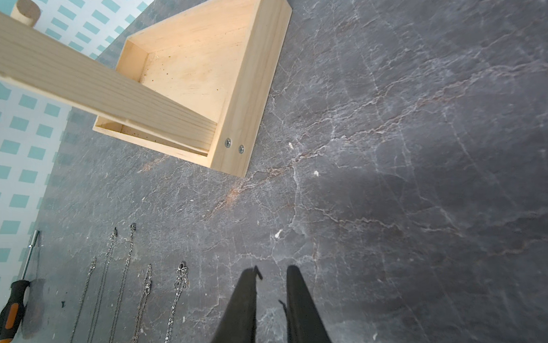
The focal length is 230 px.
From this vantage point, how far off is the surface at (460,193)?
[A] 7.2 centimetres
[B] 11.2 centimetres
B
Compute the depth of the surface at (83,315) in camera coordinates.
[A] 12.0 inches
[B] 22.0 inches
A
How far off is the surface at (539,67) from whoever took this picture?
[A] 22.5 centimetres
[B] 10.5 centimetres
B
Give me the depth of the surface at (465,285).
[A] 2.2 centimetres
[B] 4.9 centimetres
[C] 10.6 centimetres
C
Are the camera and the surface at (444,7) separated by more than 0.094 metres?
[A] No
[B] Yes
B
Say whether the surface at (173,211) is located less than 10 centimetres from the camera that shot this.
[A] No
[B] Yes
A
